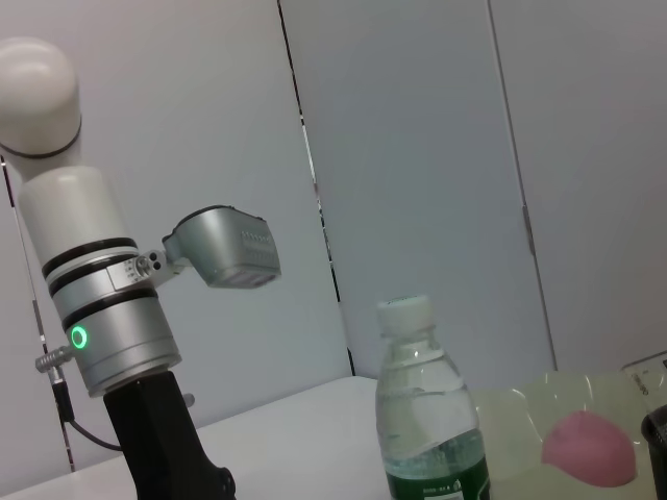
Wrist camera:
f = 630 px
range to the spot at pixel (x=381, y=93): 762 mm
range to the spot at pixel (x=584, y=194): 545 mm
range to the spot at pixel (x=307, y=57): 893 mm
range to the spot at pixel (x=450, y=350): 749 mm
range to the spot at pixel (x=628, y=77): 490 mm
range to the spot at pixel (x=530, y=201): 597 mm
